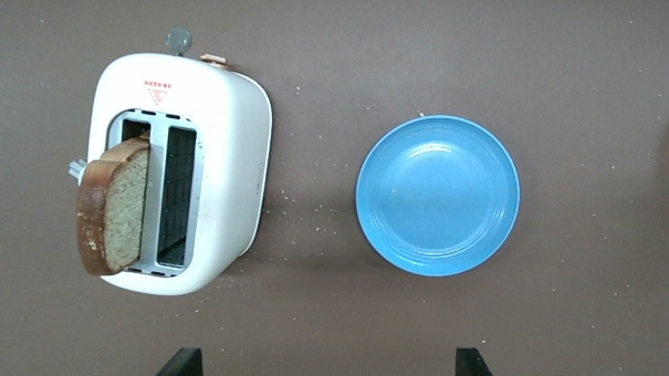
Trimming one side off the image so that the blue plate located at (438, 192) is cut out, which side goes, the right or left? right
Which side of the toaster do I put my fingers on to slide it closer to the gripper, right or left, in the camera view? left
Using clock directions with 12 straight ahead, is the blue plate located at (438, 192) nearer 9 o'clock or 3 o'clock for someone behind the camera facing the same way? 3 o'clock
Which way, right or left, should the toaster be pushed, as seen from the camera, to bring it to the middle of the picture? right
